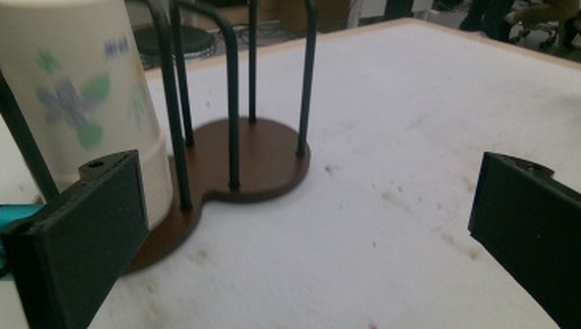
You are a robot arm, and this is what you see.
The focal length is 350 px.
Tell which is farther away: the cups @ 82,88 or the spot at pixel 209,2.
The spot at pixel 209,2.
What's the distance from my viewpoint to the spot at pixel 390,225?
24.0 cm.
How far from the camera would you say the spot at pixel 192,233 is?
21.6 cm.
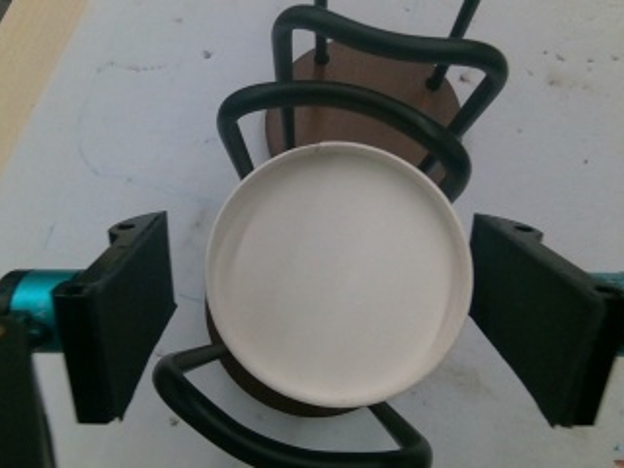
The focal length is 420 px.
Tell which is farther away: the spot at pixel 346,439 or the spot at pixel 133,24.
The spot at pixel 133,24.
What's the distance from my viewpoint to the cup @ 338,272?
7.6 cm.
How far from the camera would you say the rack @ 344,108 is?
9.1 cm.
